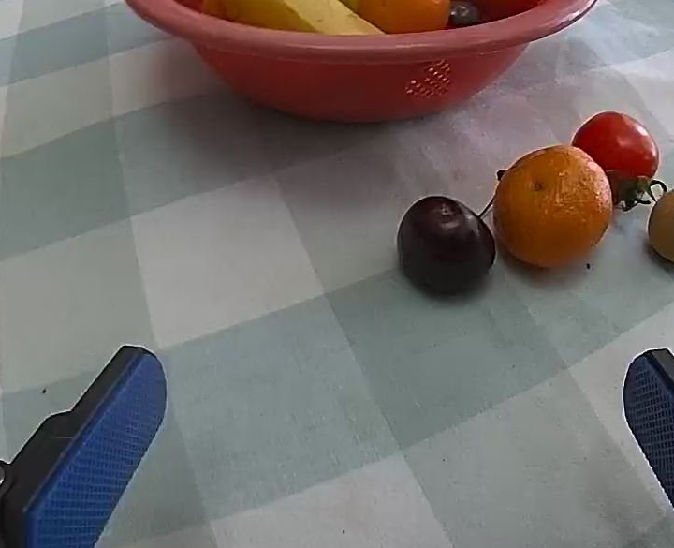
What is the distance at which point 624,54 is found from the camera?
0.240 metres

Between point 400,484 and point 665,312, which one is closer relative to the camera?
point 400,484

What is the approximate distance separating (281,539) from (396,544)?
29 millimetres

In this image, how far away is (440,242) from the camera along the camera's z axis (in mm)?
163

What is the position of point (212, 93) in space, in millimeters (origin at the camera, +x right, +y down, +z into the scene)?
(-53, -74, 231)

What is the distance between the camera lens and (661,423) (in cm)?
9.0

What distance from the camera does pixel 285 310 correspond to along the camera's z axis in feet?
0.572

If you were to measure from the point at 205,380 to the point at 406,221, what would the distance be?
0.244 ft

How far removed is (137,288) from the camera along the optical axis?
0.587 ft

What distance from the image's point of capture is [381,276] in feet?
0.589

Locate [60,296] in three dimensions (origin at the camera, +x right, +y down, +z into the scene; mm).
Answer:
(-92, 10, 177)

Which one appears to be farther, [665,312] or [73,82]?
[73,82]

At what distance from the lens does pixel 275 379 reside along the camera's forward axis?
0.531 ft

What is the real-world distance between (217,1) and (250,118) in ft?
0.158

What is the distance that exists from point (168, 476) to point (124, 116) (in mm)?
149

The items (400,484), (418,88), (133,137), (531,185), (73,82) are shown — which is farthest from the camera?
(73,82)

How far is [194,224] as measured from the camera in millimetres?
193

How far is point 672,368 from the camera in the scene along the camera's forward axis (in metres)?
0.092

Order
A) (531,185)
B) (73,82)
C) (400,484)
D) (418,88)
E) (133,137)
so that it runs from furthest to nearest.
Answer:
(73,82)
(133,137)
(418,88)
(531,185)
(400,484)

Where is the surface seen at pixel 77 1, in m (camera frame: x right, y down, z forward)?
(-0.156, -0.151, 0.287)

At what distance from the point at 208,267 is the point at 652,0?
285 millimetres

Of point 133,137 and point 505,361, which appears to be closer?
point 505,361

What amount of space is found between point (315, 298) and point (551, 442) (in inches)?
3.19
